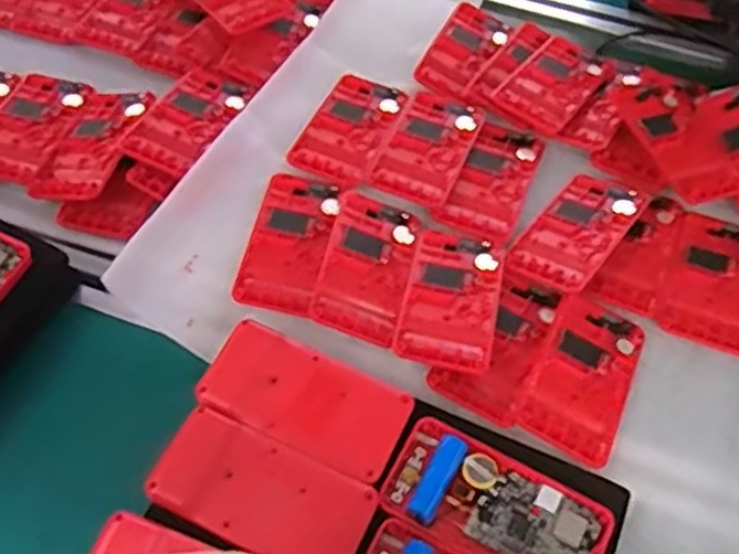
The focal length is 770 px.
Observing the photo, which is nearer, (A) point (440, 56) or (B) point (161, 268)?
(B) point (161, 268)

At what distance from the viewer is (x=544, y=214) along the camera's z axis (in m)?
0.587

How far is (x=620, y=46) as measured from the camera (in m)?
0.728

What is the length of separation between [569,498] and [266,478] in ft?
0.566

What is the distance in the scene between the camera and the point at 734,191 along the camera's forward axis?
60.0 cm

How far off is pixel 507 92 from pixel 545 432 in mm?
293

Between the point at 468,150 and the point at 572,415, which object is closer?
the point at 572,415

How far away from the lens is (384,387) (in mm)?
466

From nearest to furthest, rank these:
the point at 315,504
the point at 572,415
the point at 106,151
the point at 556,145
the point at 315,504
the point at 572,415
the point at 106,151
the point at 556,145

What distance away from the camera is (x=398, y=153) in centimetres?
60.0

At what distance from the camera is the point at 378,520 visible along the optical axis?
424 millimetres

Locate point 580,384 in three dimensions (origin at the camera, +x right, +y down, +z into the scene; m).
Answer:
(0.134, 0.069, 0.497)

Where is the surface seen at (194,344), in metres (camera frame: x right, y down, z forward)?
(-0.113, 0.044, 0.493)

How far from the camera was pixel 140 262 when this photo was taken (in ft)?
1.631

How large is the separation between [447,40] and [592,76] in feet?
0.413

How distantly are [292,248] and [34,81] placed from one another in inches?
10.63

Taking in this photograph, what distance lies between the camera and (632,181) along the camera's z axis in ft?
2.001

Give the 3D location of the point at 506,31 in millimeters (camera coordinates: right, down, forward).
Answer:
(123, -222, 710)

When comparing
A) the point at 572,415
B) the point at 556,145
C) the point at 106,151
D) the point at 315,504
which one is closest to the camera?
the point at 315,504

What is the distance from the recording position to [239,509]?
1.373 feet

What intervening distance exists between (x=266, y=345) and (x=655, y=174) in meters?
0.337

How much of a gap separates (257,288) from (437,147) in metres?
0.194

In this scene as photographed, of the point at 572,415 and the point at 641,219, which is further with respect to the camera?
the point at 641,219
